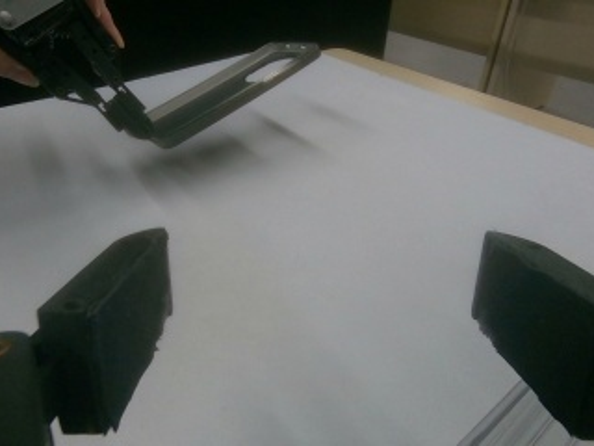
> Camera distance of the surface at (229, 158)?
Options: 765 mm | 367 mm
367 mm
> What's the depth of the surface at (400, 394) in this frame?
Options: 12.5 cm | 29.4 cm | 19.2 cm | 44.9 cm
19.2 cm
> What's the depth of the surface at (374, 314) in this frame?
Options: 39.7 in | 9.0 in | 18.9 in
9.0 in
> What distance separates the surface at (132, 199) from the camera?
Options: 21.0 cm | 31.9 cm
31.9 cm
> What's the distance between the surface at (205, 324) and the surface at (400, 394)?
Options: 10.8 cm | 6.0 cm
10.8 cm
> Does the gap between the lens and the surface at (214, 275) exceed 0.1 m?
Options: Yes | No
Yes
